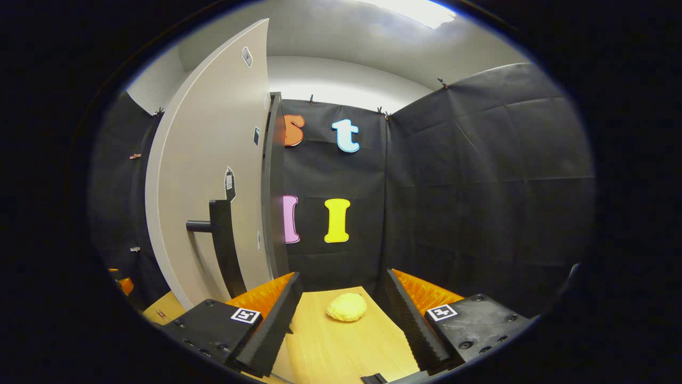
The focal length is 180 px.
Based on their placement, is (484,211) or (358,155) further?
(358,155)

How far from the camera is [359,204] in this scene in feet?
4.045

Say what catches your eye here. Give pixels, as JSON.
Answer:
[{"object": "cabinet door", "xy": [213, 170]}, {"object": "dark bar handle", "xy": [220, 246]}, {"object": "counter", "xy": [335, 347]}]

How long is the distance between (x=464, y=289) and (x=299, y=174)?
1.256 metres

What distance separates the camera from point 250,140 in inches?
12.63

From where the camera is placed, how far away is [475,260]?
1.814 ft

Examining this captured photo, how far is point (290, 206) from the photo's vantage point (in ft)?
3.608

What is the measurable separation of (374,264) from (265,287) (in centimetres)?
128.7

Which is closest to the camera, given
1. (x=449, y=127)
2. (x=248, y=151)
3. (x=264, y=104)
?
(x=248, y=151)

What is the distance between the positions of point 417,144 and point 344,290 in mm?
1164

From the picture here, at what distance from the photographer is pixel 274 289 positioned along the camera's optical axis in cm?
10.6

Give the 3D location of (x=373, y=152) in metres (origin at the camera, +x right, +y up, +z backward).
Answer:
(0.251, 0.390, -1.306)

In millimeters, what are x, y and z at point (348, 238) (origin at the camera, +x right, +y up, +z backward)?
(47, -342, -1194)

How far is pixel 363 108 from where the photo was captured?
1.362 metres

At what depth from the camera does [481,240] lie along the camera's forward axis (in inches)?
21.68

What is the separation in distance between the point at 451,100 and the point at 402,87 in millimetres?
1223

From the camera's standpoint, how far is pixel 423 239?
89.1 cm

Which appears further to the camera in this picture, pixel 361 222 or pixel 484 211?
pixel 361 222
